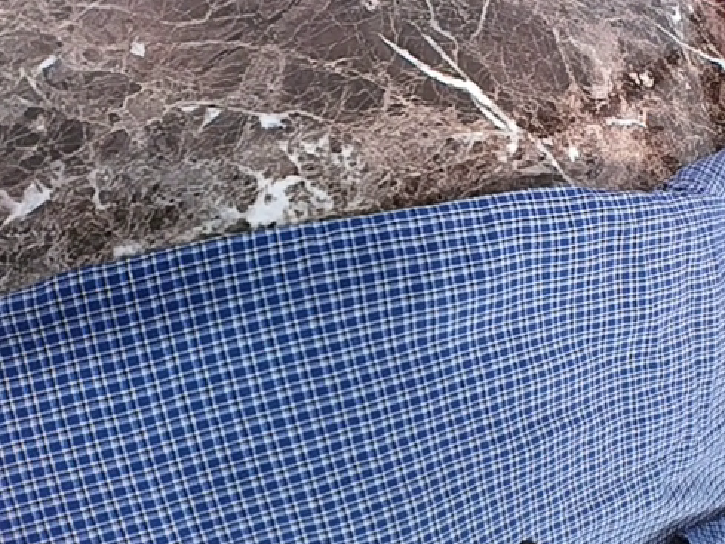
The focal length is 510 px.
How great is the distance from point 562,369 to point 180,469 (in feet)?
0.56

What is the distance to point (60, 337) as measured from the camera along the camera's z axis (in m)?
0.15

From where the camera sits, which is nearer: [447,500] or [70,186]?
[70,186]

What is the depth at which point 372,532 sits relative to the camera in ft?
0.58

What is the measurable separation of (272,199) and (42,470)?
12.9 cm

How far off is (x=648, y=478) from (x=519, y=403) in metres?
0.11

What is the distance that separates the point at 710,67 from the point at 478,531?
1.281ft

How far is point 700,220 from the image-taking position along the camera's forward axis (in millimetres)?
241

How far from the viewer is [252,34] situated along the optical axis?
0.622 ft

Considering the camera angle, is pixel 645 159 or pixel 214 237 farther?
pixel 645 159

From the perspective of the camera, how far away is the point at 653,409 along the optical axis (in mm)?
239

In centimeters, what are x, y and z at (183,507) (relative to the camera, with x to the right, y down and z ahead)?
(-6.2, 8.2, 15.7)

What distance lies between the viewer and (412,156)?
0.21 meters

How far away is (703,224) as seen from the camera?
241 millimetres

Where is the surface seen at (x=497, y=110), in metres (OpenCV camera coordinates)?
(0.065, -0.077, 0.230)

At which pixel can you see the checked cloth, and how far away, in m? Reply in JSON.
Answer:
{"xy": [347, 409], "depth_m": 0.182}

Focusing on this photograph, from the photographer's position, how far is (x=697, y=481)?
0.26 metres

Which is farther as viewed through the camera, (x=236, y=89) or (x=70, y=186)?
(x=236, y=89)
